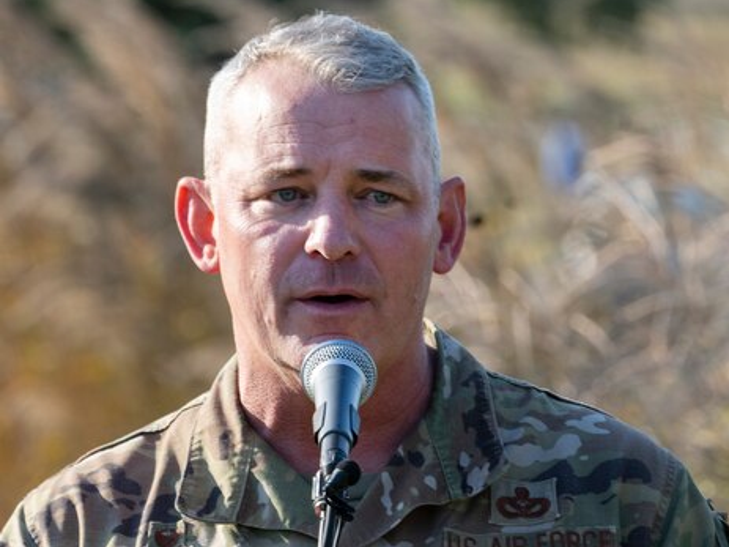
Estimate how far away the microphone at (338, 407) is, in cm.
510.2
